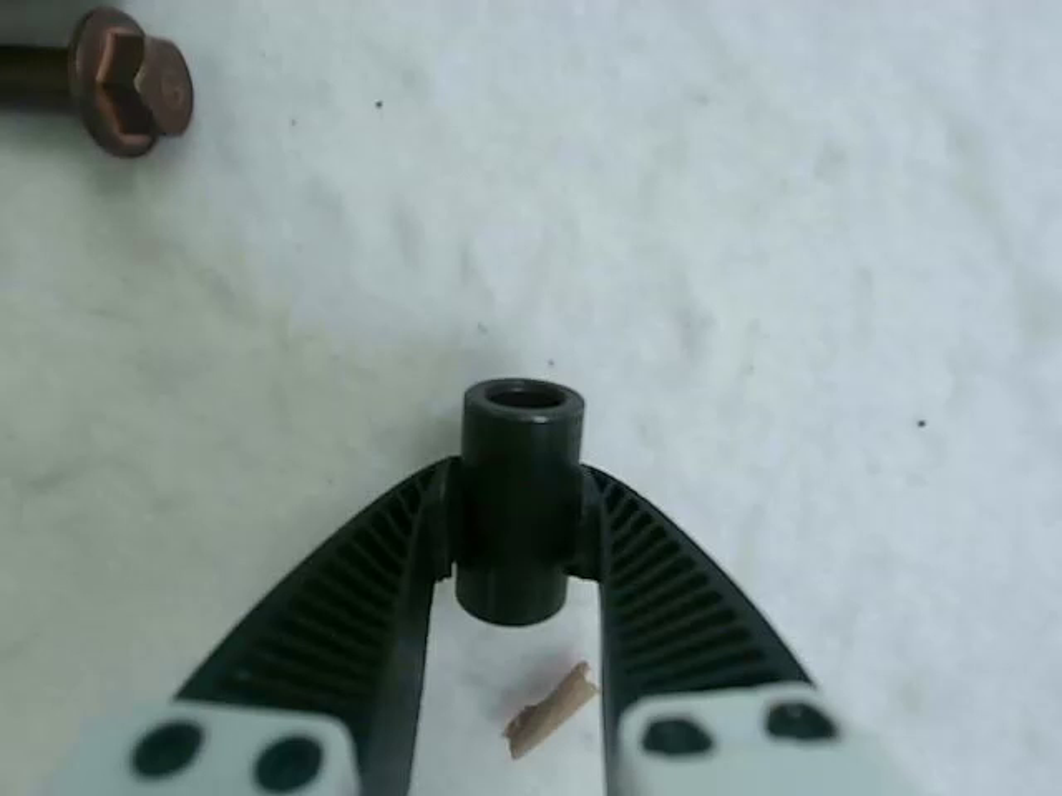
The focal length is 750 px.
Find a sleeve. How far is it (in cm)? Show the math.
Pixel: (521, 433)
Opposite edges: (522, 378), (522, 626)
Size in the image = 626 - 378 = 248 px
True size ≈ 4.0 cm
Depth = focal length · true size / size in the image = 750 · 4.0 / 248 = 12.1 cm
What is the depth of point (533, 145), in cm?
12.9
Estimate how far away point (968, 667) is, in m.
0.140
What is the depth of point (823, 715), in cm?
7.8
